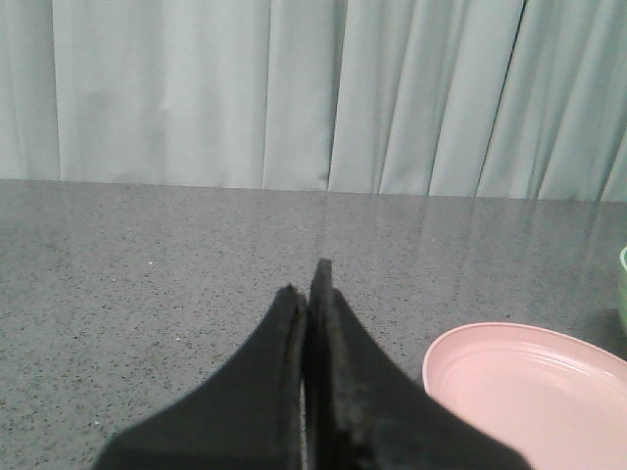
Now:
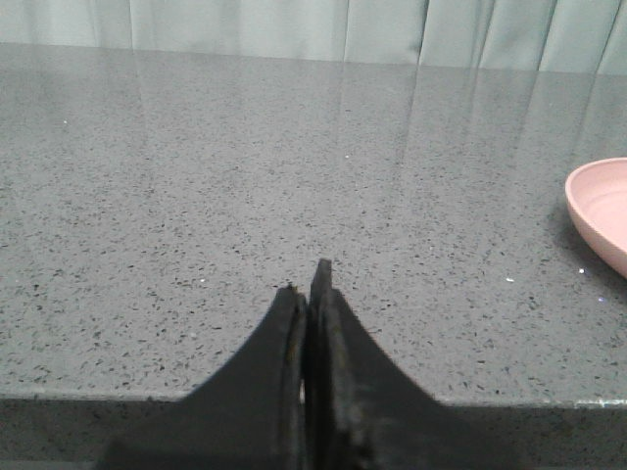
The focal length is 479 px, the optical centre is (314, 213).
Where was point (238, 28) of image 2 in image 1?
[164, 162]
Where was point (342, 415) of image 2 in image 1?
on the gripper
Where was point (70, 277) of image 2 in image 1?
out of view
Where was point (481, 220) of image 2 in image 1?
hidden
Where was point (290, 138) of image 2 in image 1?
[208, 298]
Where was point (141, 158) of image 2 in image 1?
[69, 334]
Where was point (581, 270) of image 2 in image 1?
hidden
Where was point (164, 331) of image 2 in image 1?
out of view
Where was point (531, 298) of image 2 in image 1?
out of view
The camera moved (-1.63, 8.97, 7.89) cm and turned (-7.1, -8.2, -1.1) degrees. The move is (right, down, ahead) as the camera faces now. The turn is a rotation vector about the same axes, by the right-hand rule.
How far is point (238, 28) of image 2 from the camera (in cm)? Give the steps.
Same point in image 1: (164, 162)
Lens distortion: small
Without the rotation = (164, 162) rotated by (7.1, 8.2, 1.1) degrees = (236, 101)
Shift in y = 101 - 28 = 73 px
Pixels from centre = 101 - 213 = -112 px
Depth = (focal length * move down - pixels from centre * move ahead) / shift = (479 * 8.97 - (-112) * 7.89) / 73 = (4296.63 - (-883.68)) / 73 = 5180.31 / 73 = 71.0 cm
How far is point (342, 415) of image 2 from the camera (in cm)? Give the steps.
Same point in image 1: it moves with the camera, so can't triangulate
Depth by eye ≈ 6.8 cm
